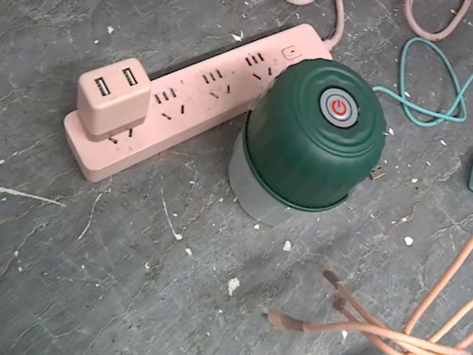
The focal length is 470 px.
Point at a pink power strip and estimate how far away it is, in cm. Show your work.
Pixel: (198, 97)
Edges: (185, 68), (211, 127)
Span in pixels = sqrt((211 - 185)^2 + (127 - 68)^2) = 64 px
Physical span ≈ 4.9 cm
Depth = focal length * physical span / span in pixels = 470 * 4.9 / 64 = 36.0 cm
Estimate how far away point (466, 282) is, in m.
0.396
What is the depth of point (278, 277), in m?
0.344
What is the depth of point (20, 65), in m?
0.349
